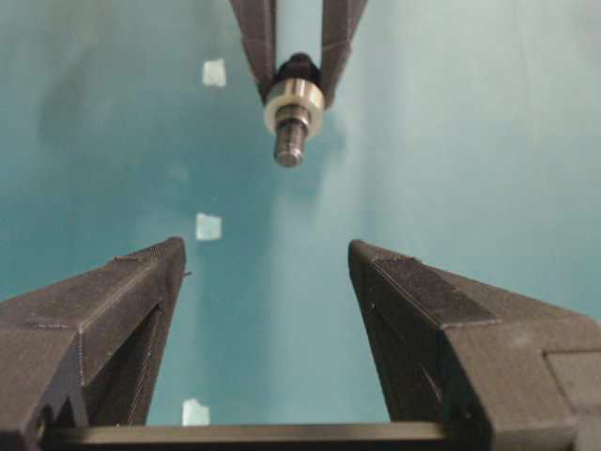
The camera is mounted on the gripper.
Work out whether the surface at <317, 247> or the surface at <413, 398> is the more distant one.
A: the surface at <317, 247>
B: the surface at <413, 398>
A
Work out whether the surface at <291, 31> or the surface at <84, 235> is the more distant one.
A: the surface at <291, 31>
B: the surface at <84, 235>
A
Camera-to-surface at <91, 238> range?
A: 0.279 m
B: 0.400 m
A
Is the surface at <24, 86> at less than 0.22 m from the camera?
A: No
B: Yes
A
